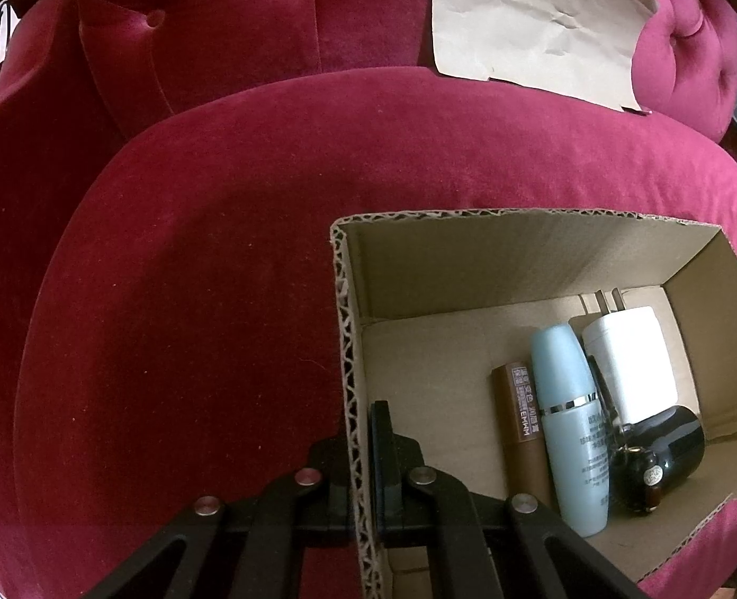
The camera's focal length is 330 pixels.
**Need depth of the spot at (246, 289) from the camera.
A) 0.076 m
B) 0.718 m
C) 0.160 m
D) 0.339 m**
C

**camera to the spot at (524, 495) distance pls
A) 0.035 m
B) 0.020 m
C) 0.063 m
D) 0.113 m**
C

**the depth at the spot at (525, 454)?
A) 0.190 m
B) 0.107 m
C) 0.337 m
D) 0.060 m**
B

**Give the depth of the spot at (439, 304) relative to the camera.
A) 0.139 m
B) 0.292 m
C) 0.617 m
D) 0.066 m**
A

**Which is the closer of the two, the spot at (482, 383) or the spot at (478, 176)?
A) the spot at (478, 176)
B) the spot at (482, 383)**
B

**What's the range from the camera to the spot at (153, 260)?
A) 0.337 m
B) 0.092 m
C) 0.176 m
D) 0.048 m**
C

